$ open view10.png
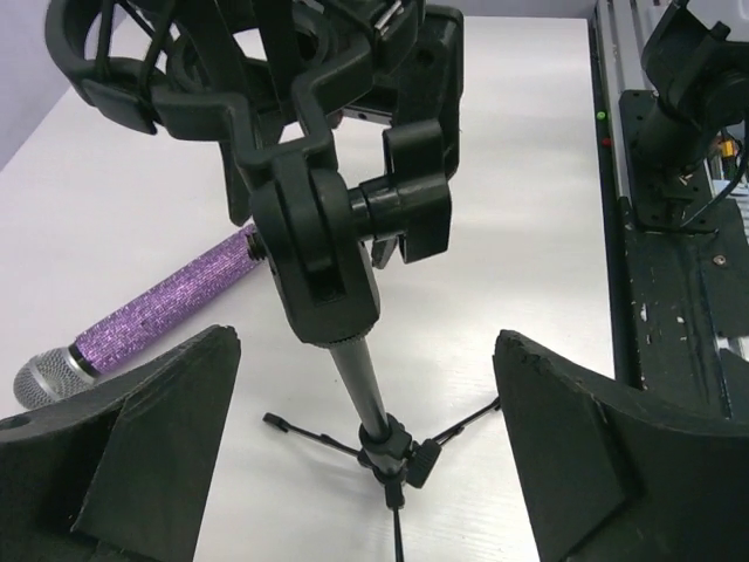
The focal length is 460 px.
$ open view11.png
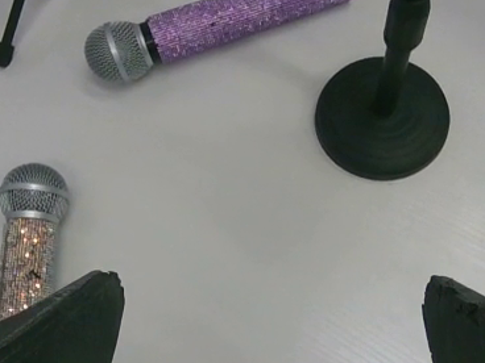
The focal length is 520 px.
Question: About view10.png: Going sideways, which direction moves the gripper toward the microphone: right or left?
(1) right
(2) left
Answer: 2

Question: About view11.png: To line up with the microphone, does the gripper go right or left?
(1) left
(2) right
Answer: 1

